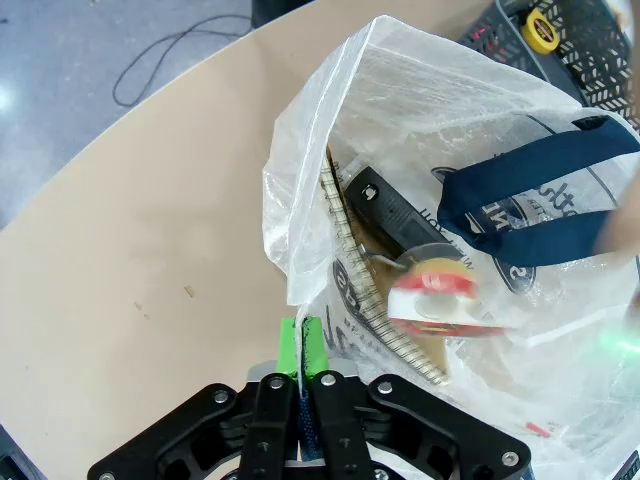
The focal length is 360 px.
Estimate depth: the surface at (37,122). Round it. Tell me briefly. From where the picture was taken, the surface at (37,122) is about 41 in away.
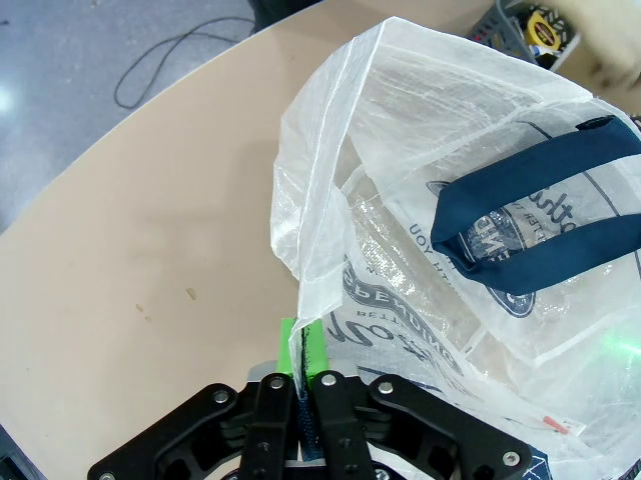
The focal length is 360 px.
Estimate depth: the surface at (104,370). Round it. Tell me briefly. From where the picture was taken, the surface at (104,370) is about 13 in away.
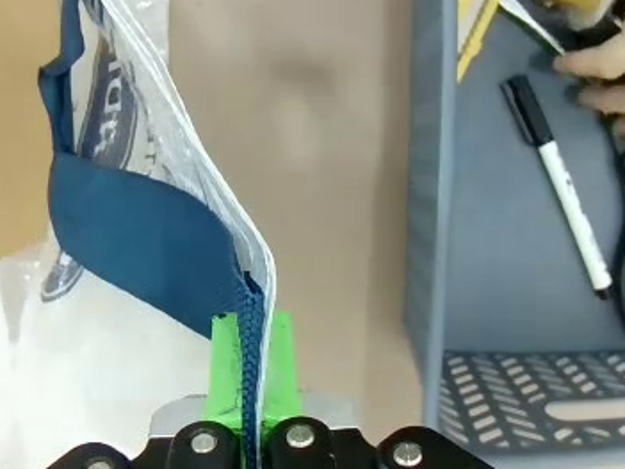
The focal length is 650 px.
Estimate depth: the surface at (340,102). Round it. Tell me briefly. From where the picture was taken, the surface at (340,102) is about 14 in away.
